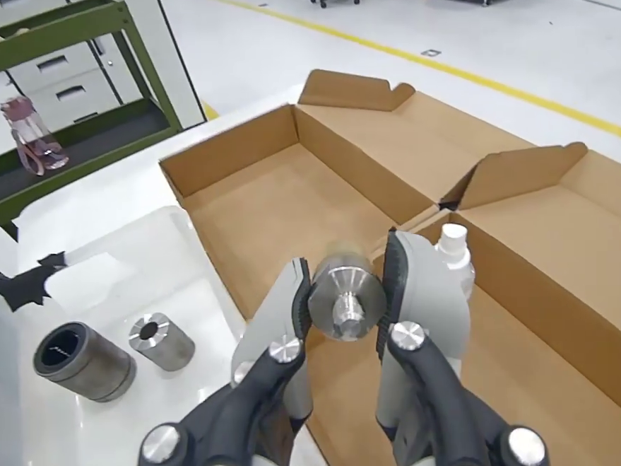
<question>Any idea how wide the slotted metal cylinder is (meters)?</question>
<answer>0.037</answer>
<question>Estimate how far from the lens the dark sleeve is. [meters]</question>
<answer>0.281</answer>
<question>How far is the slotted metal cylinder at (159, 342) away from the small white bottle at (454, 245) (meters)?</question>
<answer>0.264</answer>
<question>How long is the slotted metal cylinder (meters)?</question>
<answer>0.061</answer>
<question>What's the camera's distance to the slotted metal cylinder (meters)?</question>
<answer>0.298</answer>
